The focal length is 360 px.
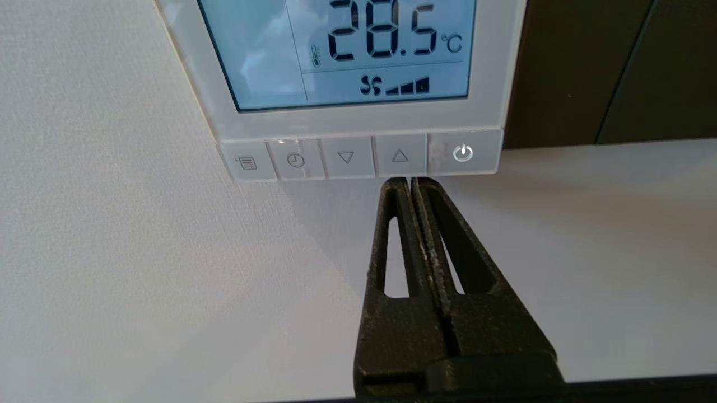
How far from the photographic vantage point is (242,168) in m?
0.112

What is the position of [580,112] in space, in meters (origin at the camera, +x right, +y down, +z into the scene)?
(0.061, -0.025, 0.099)

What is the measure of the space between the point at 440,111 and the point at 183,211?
0.110 metres

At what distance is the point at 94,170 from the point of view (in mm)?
136

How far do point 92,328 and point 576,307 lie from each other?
270 millimetres

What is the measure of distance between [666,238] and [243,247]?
17.5cm

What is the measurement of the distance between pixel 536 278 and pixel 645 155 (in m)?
0.068

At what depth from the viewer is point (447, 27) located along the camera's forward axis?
3.24 inches

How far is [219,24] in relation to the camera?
3.33 inches

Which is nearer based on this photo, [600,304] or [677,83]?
[677,83]

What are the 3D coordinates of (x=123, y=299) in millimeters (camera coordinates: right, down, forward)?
(-127, 51, 192)

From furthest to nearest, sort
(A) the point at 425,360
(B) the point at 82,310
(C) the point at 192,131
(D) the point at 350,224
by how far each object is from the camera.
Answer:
(B) the point at 82,310, (D) the point at 350,224, (C) the point at 192,131, (A) the point at 425,360

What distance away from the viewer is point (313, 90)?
0.095 meters

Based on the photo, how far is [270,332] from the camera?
8.13 inches

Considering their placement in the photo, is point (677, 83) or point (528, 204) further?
point (528, 204)

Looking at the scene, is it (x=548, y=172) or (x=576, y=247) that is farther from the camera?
(x=576, y=247)

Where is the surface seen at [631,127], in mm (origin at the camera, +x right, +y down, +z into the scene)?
(77, -22, 102)

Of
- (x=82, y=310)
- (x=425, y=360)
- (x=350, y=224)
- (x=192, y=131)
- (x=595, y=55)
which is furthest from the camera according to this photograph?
(x=82, y=310)

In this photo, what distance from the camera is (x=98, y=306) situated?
198 millimetres

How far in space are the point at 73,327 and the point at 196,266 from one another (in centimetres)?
11.3

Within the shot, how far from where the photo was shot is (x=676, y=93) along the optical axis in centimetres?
9.4

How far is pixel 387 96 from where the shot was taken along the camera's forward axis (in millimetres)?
94

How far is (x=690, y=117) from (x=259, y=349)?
226 mm
